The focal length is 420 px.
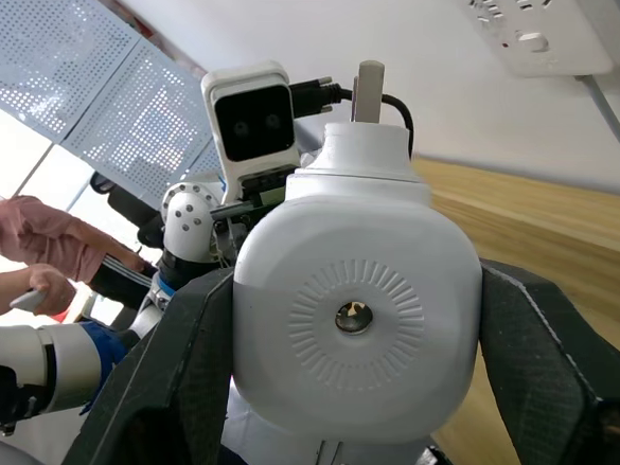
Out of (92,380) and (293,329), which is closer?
(293,329)

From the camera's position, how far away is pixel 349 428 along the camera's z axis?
9.3 cm

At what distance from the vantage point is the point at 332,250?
90 millimetres

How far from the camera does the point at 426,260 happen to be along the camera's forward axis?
8.9 cm

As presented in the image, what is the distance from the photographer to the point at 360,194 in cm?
9.6

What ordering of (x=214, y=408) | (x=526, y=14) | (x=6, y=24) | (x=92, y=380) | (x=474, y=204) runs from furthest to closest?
(x=6, y=24) → (x=474, y=204) → (x=92, y=380) → (x=526, y=14) → (x=214, y=408)

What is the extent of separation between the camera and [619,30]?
0.725 ft

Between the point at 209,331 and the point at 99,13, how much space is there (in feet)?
3.720

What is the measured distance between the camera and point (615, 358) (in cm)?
6.0

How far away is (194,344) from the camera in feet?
0.225

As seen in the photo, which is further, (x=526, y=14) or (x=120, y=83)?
(x=120, y=83)

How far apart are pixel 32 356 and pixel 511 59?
38.5 cm

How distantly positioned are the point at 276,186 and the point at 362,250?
152 millimetres

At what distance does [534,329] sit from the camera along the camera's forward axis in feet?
0.228

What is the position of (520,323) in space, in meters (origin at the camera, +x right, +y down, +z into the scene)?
(0.039, 0.017, 0.076)

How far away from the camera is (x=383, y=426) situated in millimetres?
93

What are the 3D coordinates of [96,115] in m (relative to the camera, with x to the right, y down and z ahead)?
(-0.518, -0.283, 1.015)

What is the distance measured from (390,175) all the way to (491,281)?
3.3 cm

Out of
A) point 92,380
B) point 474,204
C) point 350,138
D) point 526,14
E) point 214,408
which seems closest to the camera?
point 214,408

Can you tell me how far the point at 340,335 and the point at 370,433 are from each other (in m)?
0.024

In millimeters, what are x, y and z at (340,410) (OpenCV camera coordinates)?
(7, 40, 93)

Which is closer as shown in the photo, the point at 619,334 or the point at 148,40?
the point at 619,334

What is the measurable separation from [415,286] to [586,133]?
348 millimetres
